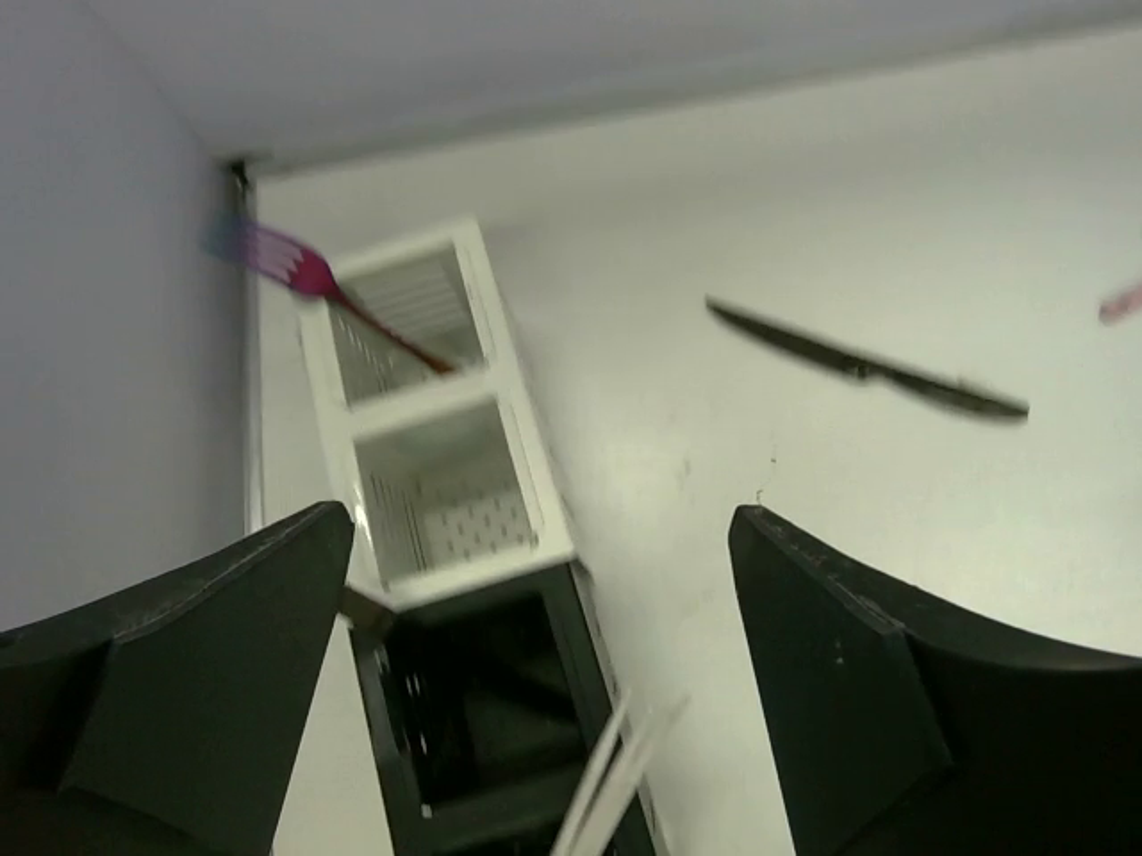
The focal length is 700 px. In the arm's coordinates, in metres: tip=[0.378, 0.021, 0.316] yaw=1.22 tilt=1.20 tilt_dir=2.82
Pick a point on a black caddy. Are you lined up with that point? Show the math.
Black caddy: pixel (589, 678)
Spot straight below the gripper: (583, 595)
Error right in the image ≈ 0.003 m
Error up in the image ≈ -0.035 m
Image right, in the arm's axes = (cos(yaw), sin(yaw)) = (cos(1.22), sin(1.22)) = (0.344, 0.939)
Image up, in the arm's axes = (-sin(yaw), cos(yaw)) = (-0.939, 0.344)
Move = error right × image right + error up × image up = 0.003 × (0.344, 0.939) + (-0.035) × (-0.939, 0.344) = (0.034, -0.009) m
Target = tip + move = (0.378, 0.021) + (0.034, -0.009) = (0.412, 0.012) m
Length of the move = √(0.034² + (-0.009)²) = 0.035 m
Lined up (within 0.02 m)? 0.035 ≥ 0.02, so no
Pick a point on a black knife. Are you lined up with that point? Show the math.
Black knife: pixel (866, 366)
Spot straight below the gripper: (583, 595)
Error right in the image ≈ 0.183 m
Error up in the image ≈ 0.158 m
Image right, in the arm's axes = (cos(yaw), sin(yaw)) = (cos(1.22), sin(1.22)) = (0.344, 0.939)
Image up, in the arm's axes = (-sin(yaw), cos(yaw)) = (-0.939, 0.344)
Move = error right × image right + error up × image up = 0.183 × (0.344, 0.939) + 0.158 × (-0.939, 0.344) = (-0.085, 0.226) m
Target = tip + move = (0.378, 0.021) + (-0.085, 0.226) = (0.293, 0.247) m
Length of the move = √((-0.085)² + 0.226²) = 0.241 m
Lined up (within 0.02 m)? 0.241 ≥ 0.02, so no
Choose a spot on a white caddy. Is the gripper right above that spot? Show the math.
White caddy: pixel (518, 384)
Spot straight below the gripper: (583, 595)
Error right in the image ≈ -0.031 m
Error up in the image ≈ 0.102 m
Image right, in the arm's axes = (cos(yaw), sin(yaw)) = (cos(1.22), sin(1.22)) = (0.344, 0.939)
Image up, in the arm's axes = (-sin(yaw), cos(yaw)) = (-0.939, 0.344)
Move = error right × image right + error up × image up = -0.031 × (0.344, 0.939) + 0.102 × (-0.939, 0.344) = (-0.106, 0.006) m
Target = tip + move = (0.378, 0.021) + (-0.106, 0.006) = (0.272, 0.027) m
Length of the move = √((-0.106)² + 0.006²) = 0.106 m
Lined up (within 0.02 m)? 0.106 ≥ 0.02, so no
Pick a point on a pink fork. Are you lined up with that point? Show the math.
Pink fork: pixel (331, 295)
Spot straight below the gripper: (583, 595)
Error right in the image ≈ -0.131 m
Error up in the image ≈ 0.155 m
Image right, in the arm's axes = (cos(yaw), sin(yaw)) = (cos(1.22), sin(1.22)) = (0.344, 0.939)
Image up, in the arm's axes = (-sin(yaw), cos(yaw)) = (-0.939, 0.344)
Move = error right × image right + error up × image up = -0.131 × (0.344, 0.939) + 0.155 × (-0.939, 0.344) = (-0.191, -0.070) m
Target = tip + move = (0.378, 0.021) + (-0.191, -0.070) = (0.187, -0.049) m
Length of the move = √((-0.191)² + (-0.070)²) = 0.203 m
Lined up (within 0.02 m)? 0.203 ≥ 0.02, so no
